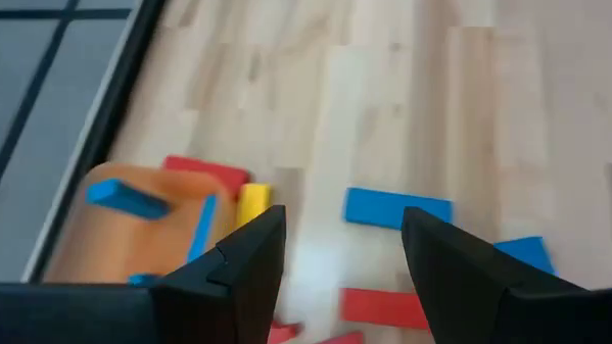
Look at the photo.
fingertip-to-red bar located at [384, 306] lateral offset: 4.3 cm to the right
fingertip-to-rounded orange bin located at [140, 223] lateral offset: 18.9 cm to the left
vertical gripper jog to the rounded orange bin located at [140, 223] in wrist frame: 11.4 cm down
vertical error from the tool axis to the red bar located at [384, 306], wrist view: 13.9 cm down
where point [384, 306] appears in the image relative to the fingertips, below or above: below
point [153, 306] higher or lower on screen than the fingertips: lower
